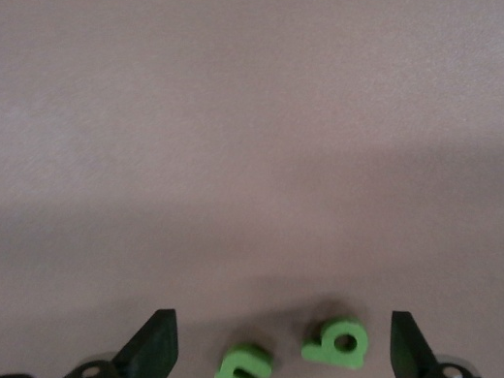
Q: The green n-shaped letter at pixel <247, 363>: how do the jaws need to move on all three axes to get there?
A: 2.0 centimeters to the left; 2.7 centimeters down; 2.2 centimeters forward
